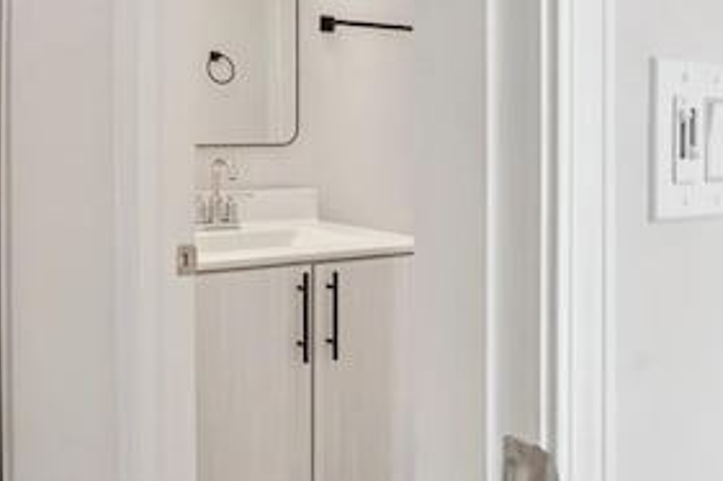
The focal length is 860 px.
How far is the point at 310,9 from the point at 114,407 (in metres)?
1.44

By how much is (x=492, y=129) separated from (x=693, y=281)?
0.76 ft

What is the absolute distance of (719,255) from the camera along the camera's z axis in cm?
78

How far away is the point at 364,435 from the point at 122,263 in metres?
0.89

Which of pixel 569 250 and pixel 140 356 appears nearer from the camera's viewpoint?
pixel 569 250

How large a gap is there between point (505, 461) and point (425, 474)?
0.09 metres

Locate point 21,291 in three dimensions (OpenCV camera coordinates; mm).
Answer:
(-869, 136, 2131)

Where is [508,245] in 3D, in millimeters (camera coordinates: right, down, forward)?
(100, 1, 641)

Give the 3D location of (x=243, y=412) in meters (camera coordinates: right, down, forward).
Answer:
(-0.28, 0.39, 2.00)

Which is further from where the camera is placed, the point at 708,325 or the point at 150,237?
the point at 150,237

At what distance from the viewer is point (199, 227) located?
2375 millimetres

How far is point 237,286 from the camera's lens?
1.95 m

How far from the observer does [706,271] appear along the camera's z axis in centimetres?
77

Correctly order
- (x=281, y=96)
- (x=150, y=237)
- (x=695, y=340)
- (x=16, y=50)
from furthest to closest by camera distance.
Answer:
(x=281, y=96) → (x=16, y=50) → (x=150, y=237) → (x=695, y=340)

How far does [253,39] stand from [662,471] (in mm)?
2007

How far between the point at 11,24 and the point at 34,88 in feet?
0.86

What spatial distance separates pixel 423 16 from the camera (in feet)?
2.27

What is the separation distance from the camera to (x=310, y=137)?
8.72 ft

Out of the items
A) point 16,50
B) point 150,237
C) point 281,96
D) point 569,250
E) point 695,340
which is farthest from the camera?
point 281,96

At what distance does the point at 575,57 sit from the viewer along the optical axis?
61 centimetres

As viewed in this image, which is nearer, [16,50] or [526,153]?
[526,153]

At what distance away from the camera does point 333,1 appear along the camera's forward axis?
105 inches

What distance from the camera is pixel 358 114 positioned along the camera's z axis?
9.03 ft
